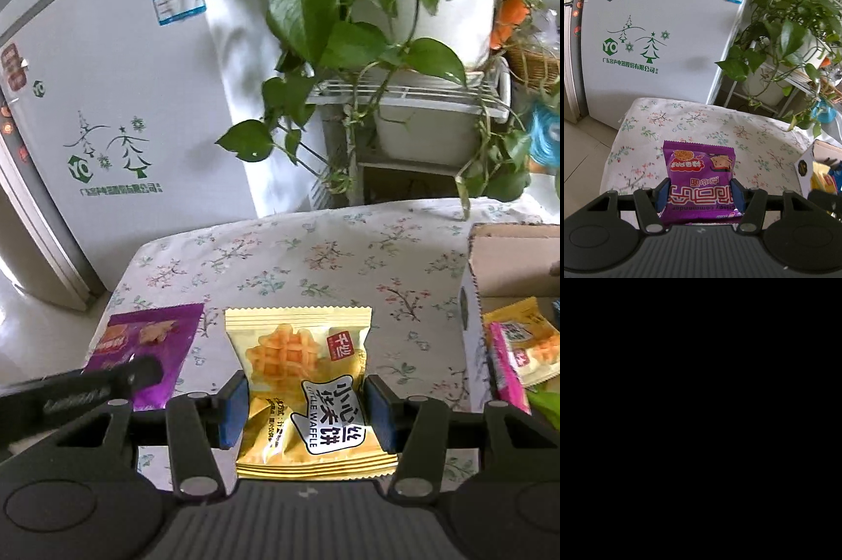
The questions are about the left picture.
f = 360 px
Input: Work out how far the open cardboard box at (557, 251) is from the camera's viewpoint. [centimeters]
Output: Close to 23.9 cm.
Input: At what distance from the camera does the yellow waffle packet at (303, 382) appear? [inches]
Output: I'd estimate 5.0 in.
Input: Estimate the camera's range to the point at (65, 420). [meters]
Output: About 0.117 m.
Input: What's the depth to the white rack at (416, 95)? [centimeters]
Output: That's 33.5 cm.
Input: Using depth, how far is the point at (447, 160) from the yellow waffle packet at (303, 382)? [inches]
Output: About 23.6 in apart.
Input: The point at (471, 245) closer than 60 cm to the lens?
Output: Yes
